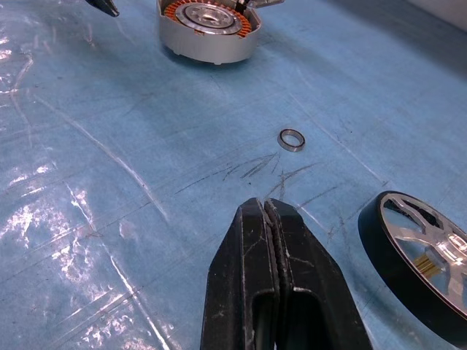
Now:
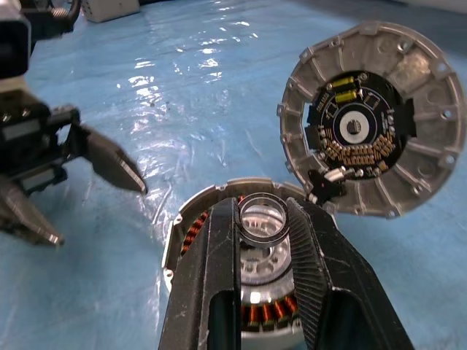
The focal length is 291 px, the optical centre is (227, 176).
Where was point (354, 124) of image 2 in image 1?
out of view
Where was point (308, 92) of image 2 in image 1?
out of view
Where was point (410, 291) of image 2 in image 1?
[252, 132]
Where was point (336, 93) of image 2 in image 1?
out of view
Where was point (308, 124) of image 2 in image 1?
out of view
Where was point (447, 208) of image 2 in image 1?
[282, 85]
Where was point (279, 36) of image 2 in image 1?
out of view
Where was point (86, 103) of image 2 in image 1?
out of view
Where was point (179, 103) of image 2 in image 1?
out of view
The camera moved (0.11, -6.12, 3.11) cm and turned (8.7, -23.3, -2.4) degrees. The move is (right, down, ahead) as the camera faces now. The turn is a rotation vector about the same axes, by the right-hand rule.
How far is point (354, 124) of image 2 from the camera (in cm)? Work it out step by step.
In image 1: out of view, so can't triangulate
Depth by eye ≈ 14.0 cm
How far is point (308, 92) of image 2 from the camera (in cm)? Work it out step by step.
In image 1: out of view, so can't triangulate
Depth by eye ≈ 15.4 cm
